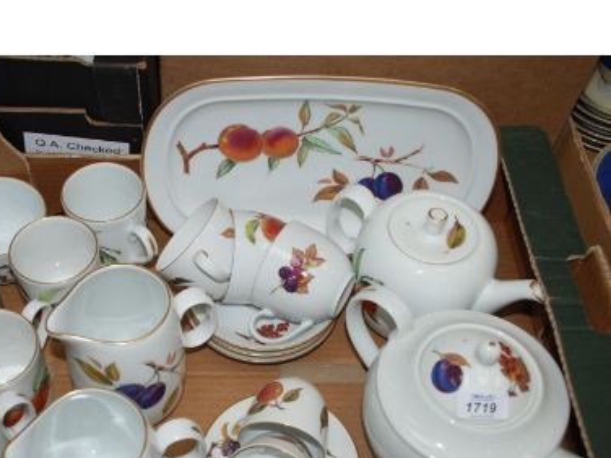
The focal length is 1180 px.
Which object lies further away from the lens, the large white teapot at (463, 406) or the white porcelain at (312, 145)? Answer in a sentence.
Out of the large white teapot at (463, 406) and the white porcelain at (312, 145), the one further from the camera is the white porcelain.
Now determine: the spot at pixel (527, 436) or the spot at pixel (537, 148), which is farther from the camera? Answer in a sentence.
Given the spot at pixel (527, 436) and the spot at pixel (537, 148), the farther one from the lens is the spot at pixel (537, 148).
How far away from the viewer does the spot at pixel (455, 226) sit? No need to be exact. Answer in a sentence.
The distance from the camera to the spot at pixel (455, 226) is 1044 millimetres.
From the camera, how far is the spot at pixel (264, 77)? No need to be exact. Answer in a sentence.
The depth of the spot at pixel (264, 77) is 1114 millimetres.
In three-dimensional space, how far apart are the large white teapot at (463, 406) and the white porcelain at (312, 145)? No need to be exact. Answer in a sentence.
The segment joining the large white teapot at (463, 406) and the white porcelain at (312, 145) has a length of 346 millimetres.
